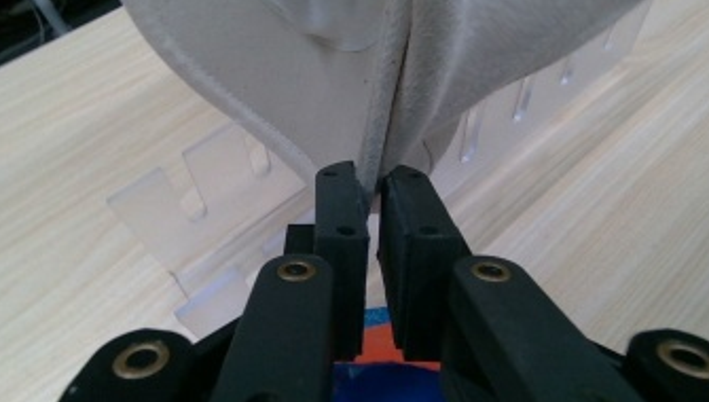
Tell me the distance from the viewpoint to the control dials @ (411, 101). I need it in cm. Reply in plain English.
I don't see the control dials anywhere in the frame.

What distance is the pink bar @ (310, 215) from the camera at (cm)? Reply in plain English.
There isn't a pink bar in this view.

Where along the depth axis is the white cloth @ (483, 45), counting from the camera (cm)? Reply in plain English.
Around 10.2 centimeters.

